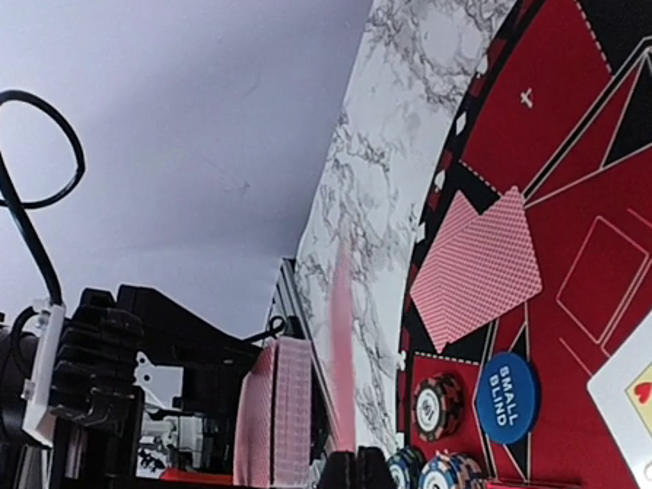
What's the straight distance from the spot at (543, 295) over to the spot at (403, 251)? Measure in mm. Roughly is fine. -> 165 mm.
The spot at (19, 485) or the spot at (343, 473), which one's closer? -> The spot at (343, 473).
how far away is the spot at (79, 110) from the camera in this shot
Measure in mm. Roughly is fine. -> 572 mm.
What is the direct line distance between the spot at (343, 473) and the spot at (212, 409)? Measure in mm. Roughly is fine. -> 467 mm.
